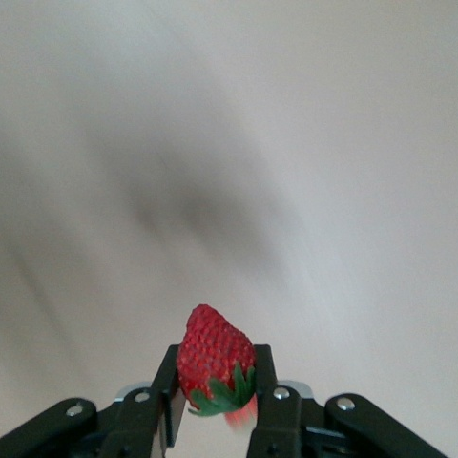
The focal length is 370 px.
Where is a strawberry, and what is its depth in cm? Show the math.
Pixel: (216, 357)
Edges: (215, 310), (217, 413)
Apparent size = √((217 - 215)² + (413 - 310)²) = 103 px
Actual size ≈ 4.0 cm
Depth = focal length · actual size / apparent size = 370 · 4.0 / 103 = 14.4 cm
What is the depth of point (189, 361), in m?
0.14
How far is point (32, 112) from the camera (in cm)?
30.5
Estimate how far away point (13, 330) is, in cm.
31.8
